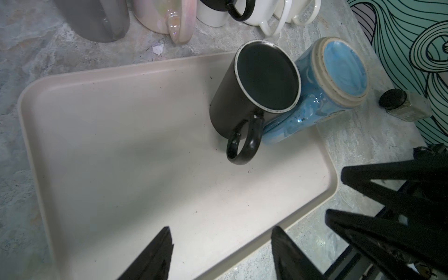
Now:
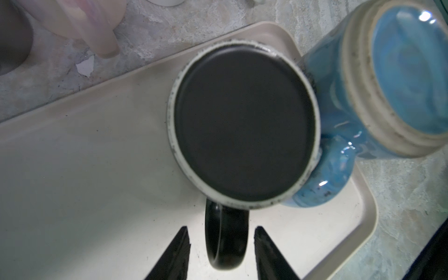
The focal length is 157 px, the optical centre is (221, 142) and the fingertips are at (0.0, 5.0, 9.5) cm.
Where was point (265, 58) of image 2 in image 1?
[276, 51]
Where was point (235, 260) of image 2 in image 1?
[250, 153]
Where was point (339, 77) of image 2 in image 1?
[310, 65]
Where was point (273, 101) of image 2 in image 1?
[279, 71]
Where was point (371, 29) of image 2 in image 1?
[323, 46]
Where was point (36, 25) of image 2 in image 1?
[133, 20]
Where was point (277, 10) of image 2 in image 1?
[278, 43]
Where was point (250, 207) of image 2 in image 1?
[267, 109]
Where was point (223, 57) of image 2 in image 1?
[258, 46]
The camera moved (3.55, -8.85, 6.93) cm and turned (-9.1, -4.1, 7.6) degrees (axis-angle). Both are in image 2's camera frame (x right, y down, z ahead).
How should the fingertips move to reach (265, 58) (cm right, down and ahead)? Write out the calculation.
In image 1: (276, 51)
Lens distortion: small, but non-square pixels can throw off triangulation
Depth ≈ 8.6 cm
Right of the camera ≈ 2.4 cm
Down from the camera ≈ -4.3 cm
From the fingertips = (right, down, depth) - fingertips = (2.4, -4.3, 8.6) - (0.0, 5.0, 9.5) = (2.4, -9.3, -0.9) cm
Between the fingers? no
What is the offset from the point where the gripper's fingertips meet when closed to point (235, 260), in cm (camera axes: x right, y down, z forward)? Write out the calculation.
In image 1: (250, 153)
Lens distortion: small
With the camera's turn undone = (250, 153) rotated by (9.1, 4.1, -7.6) degrees = (261, 123)
Parallax in y = 123 - 260 = -137 px
Pixels from centre = 123 - 142 = -19 px
Depth = (focal length × move down - pixels from centre × move ahead) / parallax = (157 × (-8.85) - (-19) × 6.93) / (-137) = (-1389.45 - (-131.67)) / (-137) = -1257.78 / (-137) = 9.2 cm
Right of the camera ≈ 0.9 cm
Down from the camera ≈ 6.5 cm
From the fingertips = (right, down, depth) - fingertips = (0.9, 6.5, 9.2) - (0.0, 5.0, 9.5) = (0.9, 1.5, -0.3) cm
Between the fingers? maybe
